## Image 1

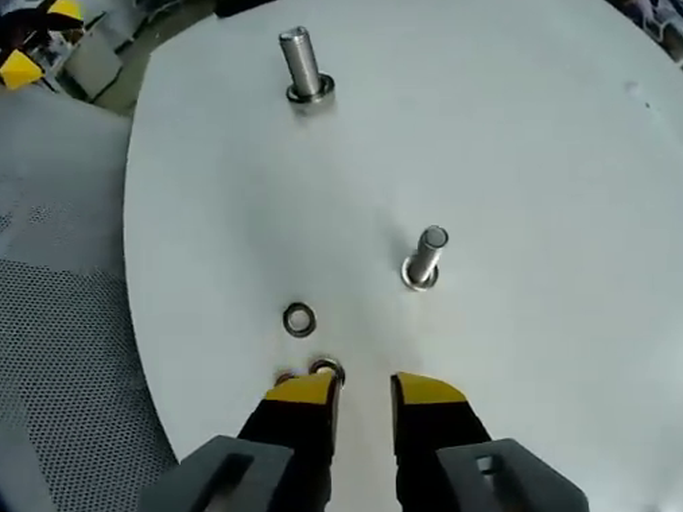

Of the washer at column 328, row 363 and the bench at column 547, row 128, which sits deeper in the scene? the bench
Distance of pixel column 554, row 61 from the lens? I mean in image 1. 183 millimetres
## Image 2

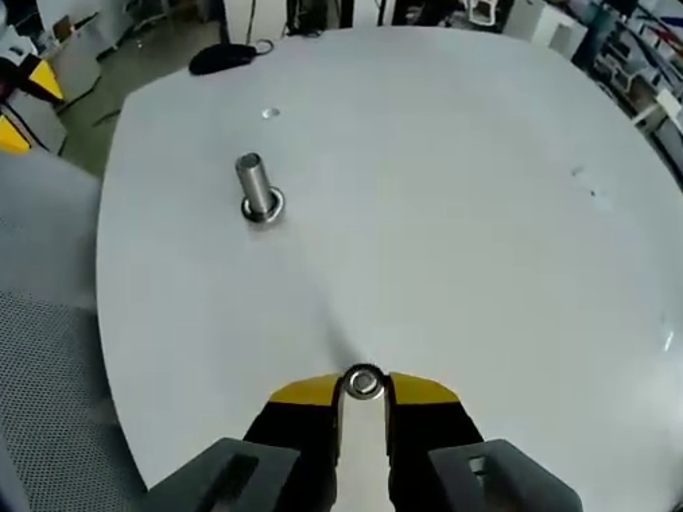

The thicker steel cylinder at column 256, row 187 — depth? 191 millimetres
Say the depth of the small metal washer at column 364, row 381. 121 millimetres
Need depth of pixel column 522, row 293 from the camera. 212 millimetres
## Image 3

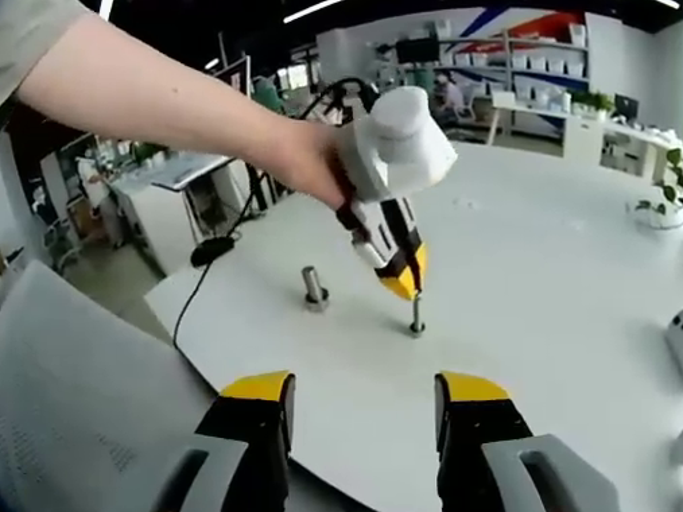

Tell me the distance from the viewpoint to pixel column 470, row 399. 80 millimetres
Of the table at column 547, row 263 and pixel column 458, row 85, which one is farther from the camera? pixel column 458, row 85
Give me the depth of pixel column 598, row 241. 391 millimetres
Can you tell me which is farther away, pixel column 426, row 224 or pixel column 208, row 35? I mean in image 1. pixel column 208, row 35
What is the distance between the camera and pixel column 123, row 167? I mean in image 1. 232 millimetres
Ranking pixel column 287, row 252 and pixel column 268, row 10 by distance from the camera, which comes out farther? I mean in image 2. pixel column 268, row 10
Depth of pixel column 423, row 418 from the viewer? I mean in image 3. 244 millimetres
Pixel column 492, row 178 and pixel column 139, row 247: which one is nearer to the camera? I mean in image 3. pixel column 492, row 178
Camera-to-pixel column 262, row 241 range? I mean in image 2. 225 millimetres
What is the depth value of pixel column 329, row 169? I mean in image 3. 220 millimetres
